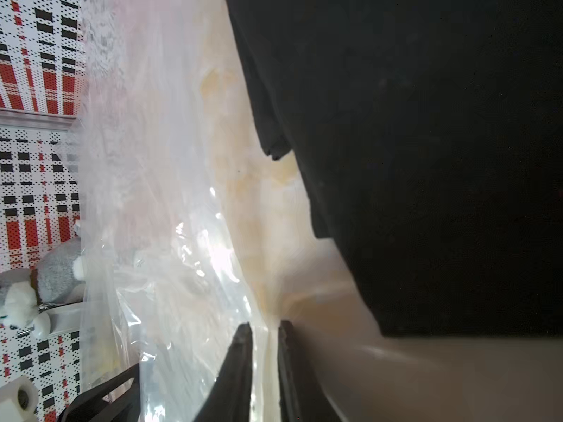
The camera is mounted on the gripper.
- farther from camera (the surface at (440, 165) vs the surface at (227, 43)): The surface at (227, 43).
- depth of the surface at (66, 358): 23.8 inches.
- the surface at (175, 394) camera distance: 7.9 inches.
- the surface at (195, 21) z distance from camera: 4.8 inches.
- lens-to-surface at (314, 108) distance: 2.8 inches.
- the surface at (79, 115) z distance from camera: 21.6 inches.
